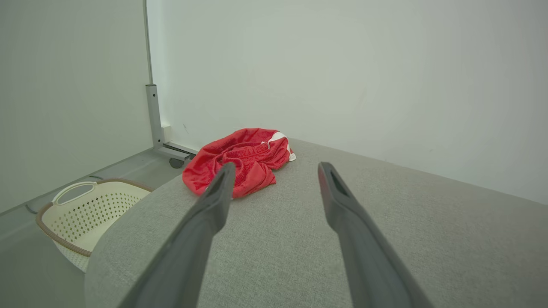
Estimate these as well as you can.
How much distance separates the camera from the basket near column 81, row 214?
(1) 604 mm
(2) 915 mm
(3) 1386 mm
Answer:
1
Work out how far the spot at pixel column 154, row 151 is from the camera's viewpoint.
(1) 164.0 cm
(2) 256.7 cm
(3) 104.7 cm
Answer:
3
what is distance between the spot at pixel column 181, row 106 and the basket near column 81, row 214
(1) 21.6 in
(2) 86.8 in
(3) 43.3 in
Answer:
1
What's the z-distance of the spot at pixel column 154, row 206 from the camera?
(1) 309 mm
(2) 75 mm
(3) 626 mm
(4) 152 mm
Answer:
1
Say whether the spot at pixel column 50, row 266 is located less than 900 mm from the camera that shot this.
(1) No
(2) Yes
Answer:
2
